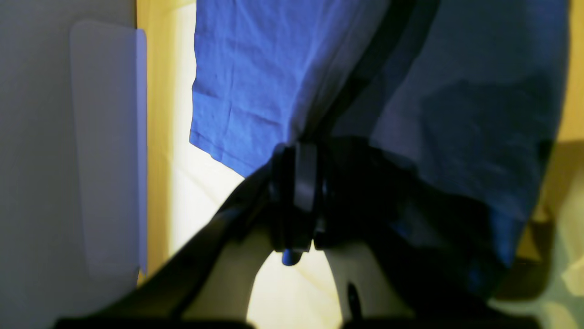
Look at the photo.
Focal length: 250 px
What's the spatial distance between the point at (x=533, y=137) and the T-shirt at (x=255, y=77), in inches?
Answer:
approximately 6.8 in
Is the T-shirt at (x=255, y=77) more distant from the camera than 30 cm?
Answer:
no
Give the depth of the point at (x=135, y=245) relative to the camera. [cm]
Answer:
approximately 54.6 cm
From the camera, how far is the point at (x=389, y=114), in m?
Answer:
approximately 0.135 m
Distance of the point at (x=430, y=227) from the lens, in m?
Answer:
approximately 0.117 m
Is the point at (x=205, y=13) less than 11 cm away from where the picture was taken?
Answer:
no
